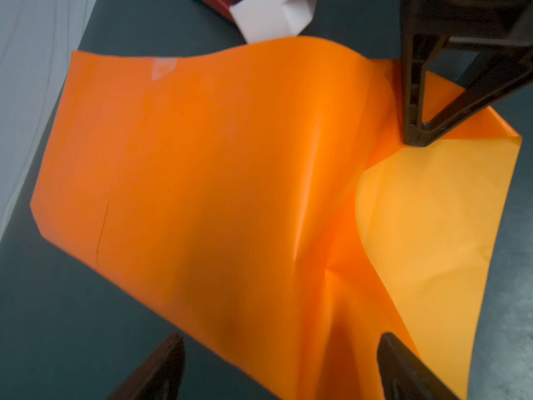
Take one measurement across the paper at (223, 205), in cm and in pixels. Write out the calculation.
Physical size ≈ 30.4 cm
Edges: (44, 156), (486, 279)
Size in pixels = sqrt((486 - 44)^2 + (279 - 156)^2) = 459 px
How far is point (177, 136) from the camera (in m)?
0.14
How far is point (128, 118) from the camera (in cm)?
15.5
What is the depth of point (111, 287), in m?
0.23
